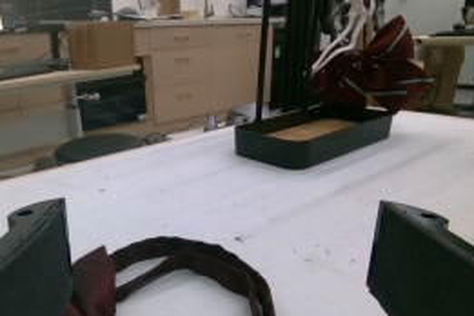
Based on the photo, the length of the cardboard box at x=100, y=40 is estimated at 27 centimeters.
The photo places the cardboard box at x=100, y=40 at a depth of 158 centimeters.
